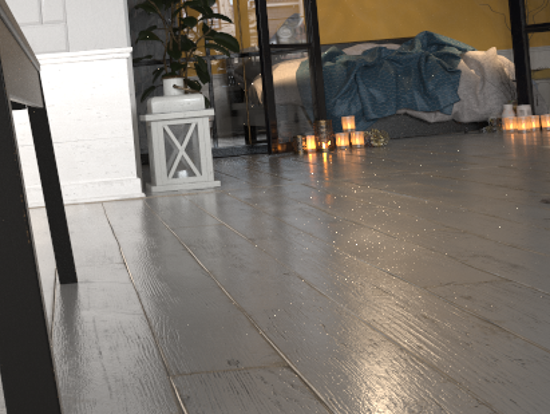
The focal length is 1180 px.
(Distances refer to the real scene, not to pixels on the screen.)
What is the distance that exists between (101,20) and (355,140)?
2953mm

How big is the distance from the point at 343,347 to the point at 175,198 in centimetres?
287

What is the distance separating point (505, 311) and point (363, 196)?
85.0 inches

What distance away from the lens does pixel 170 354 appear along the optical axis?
168cm

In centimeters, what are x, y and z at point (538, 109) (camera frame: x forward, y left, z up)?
(778, -166, 63)

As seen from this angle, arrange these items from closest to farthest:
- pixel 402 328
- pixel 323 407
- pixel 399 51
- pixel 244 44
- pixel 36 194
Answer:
1. pixel 323 407
2. pixel 402 328
3. pixel 36 194
4. pixel 244 44
5. pixel 399 51

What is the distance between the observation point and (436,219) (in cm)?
313

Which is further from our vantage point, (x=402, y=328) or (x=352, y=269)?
(x=352, y=269)

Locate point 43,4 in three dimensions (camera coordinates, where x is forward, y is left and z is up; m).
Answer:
(4.53, 0.90, 0.79)

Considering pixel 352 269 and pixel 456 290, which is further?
pixel 352 269

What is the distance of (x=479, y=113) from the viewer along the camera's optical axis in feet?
26.7

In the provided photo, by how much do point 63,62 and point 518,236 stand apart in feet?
7.91

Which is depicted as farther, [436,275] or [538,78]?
[538,78]

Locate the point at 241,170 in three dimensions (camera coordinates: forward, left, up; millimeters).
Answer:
(5936, 168, 181)

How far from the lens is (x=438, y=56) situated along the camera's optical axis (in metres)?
8.51

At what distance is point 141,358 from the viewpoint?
166 cm

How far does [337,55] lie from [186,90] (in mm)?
3740

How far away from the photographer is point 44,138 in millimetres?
2349

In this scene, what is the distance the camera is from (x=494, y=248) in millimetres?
2521

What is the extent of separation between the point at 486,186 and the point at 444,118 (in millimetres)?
4266

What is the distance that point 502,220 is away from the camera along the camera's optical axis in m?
3.01

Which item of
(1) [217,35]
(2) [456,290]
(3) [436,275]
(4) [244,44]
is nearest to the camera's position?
(2) [456,290]

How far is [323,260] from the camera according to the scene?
252 centimetres
